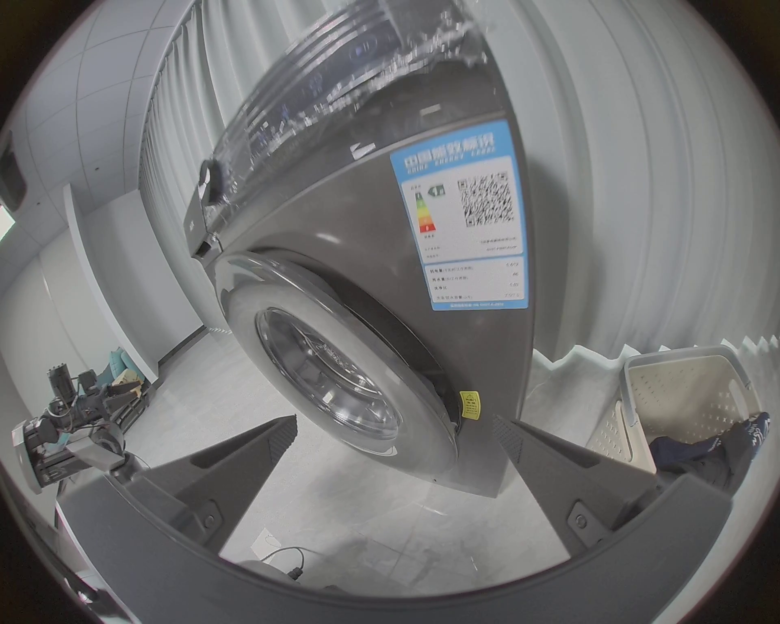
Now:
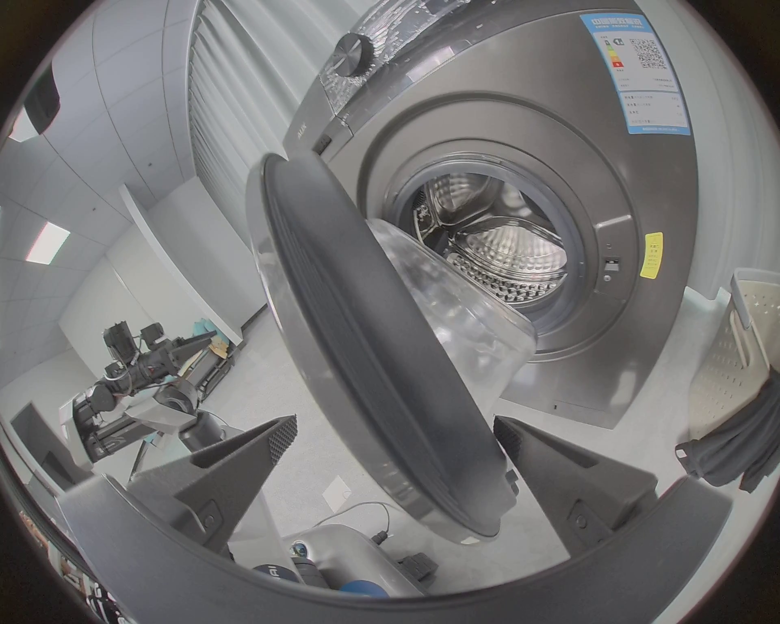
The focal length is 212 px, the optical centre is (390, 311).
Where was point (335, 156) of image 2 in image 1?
[210, 264]
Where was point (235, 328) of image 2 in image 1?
[151, 363]
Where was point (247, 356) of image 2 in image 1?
[162, 397]
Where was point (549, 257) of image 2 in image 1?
hidden
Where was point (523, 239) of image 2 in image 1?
hidden
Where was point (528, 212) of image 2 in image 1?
hidden
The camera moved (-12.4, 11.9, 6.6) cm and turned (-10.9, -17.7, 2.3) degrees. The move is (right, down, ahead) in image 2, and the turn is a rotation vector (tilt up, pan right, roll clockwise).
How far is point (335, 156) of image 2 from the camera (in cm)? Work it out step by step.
Match in image 1: (210, 264)
Lens distortion: too large to triangulate
Estimated depth ≈ 30.1 cm
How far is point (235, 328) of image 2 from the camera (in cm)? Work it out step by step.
Match in image 1: (151, 363)
Lens distortion: too large to triangulate
Estimated depth ≈ 234.7 cm
